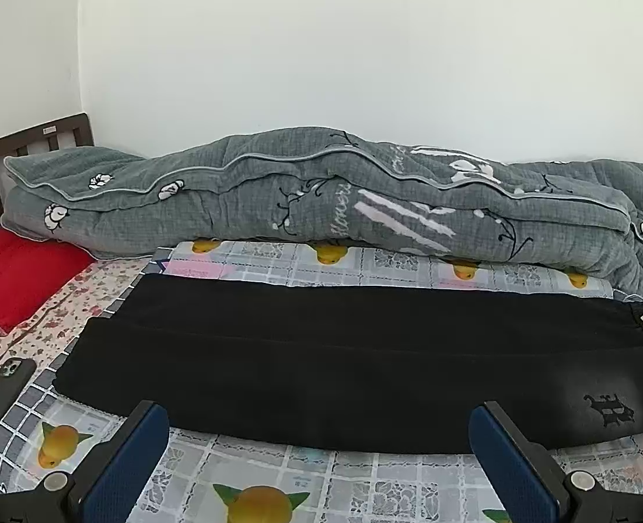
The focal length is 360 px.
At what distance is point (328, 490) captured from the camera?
0.892 ft

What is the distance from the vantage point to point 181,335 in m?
0.436

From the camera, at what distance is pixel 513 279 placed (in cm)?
59.7

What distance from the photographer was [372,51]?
0.793m

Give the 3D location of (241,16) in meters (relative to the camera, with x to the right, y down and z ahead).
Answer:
(-0.210, -0.668, 0.792)

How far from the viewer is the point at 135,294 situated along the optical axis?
554 mm

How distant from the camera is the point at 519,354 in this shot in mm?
391

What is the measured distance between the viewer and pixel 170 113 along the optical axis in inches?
37.05

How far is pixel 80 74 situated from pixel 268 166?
2.864 ft

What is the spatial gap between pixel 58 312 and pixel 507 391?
0.714m

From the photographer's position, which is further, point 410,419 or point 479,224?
point 479,224

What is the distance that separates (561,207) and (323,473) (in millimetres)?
584

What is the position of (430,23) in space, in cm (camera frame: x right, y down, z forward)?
(26.8, -60.7, 73.0)

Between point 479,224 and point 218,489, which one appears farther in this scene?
point 479,224

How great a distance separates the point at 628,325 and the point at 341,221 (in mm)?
553

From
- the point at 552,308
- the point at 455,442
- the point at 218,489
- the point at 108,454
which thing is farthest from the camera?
the point at 552,308

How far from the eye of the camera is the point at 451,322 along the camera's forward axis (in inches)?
19.14
